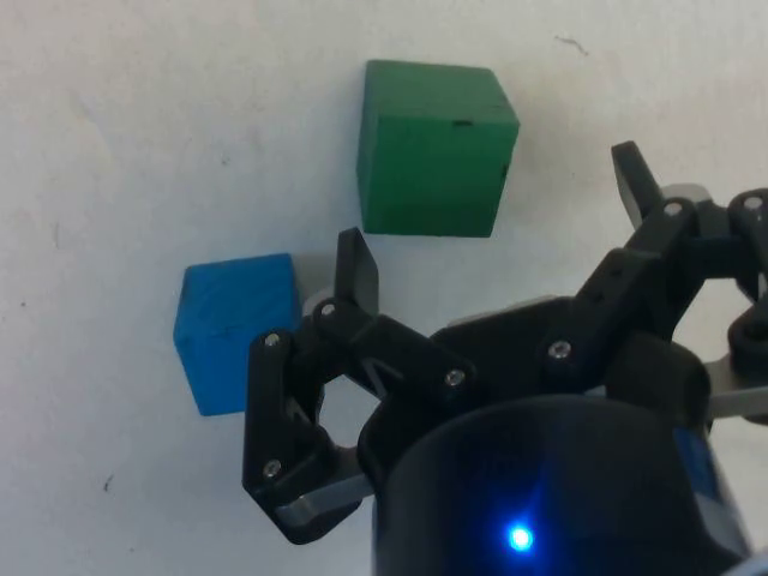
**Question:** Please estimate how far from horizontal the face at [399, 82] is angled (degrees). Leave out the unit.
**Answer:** 90

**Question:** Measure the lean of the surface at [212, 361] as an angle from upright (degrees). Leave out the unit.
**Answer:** 89

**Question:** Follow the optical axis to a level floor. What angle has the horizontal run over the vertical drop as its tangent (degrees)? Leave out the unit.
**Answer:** 39

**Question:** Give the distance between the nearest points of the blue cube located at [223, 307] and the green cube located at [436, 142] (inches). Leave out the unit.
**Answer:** 2.1

